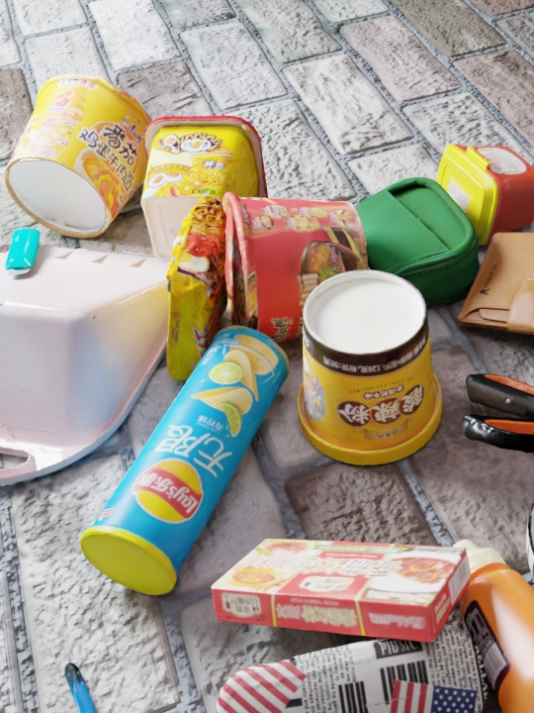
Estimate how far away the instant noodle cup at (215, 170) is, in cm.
87.5
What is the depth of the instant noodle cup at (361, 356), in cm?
71.0
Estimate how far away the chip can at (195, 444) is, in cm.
68.3
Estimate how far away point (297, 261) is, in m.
0.73
